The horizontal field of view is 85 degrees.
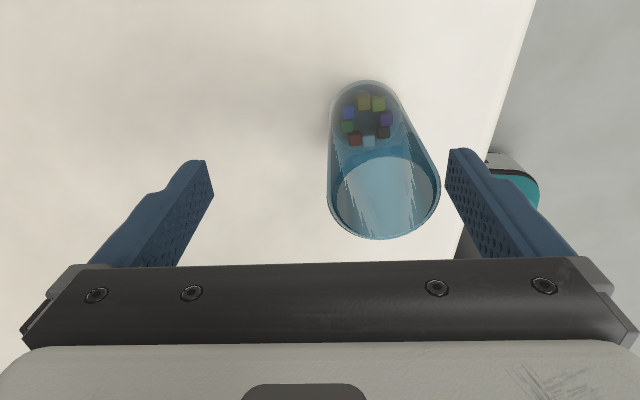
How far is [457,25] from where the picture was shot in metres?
0.232

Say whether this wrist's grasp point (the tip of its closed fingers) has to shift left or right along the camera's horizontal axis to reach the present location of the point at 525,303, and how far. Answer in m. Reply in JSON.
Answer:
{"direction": "right", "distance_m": 0.036}

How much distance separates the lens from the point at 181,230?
134 mm

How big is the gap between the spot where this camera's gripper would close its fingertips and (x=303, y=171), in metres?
0.133

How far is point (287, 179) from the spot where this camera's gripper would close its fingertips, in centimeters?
13.9

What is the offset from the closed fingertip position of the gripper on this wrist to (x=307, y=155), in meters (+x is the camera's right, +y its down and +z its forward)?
(-0.013, -0.024, 0.123)

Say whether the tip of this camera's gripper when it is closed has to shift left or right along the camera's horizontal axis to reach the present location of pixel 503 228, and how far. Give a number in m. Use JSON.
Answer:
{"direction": "right", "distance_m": 0.053}

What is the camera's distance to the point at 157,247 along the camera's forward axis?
0.384 feet

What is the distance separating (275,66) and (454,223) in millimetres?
207

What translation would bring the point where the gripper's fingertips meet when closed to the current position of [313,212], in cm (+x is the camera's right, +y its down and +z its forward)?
(-0.9, 2.4, 15.4)

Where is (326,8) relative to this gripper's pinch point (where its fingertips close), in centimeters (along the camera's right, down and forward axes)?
(0.1, -11.3, 6.5)

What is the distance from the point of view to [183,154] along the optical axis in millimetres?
289

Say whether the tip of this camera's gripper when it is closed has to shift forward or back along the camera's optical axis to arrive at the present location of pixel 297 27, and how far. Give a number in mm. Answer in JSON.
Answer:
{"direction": "forward", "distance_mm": 72}

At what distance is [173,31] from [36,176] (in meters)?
0.188

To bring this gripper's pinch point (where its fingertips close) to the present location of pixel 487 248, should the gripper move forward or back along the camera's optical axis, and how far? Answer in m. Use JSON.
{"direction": "back", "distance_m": 0.046}

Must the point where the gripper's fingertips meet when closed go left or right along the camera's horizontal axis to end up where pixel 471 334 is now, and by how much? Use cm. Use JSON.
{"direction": "right", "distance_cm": 2.4}

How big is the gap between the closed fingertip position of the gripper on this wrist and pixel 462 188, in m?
0.060

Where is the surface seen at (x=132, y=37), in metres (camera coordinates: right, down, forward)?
(-0.130, -0.113, 0.242)

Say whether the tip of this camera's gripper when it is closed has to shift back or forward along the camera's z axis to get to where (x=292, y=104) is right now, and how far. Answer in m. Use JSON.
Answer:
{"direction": "forward", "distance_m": 0.100}

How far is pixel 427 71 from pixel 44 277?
430 mm
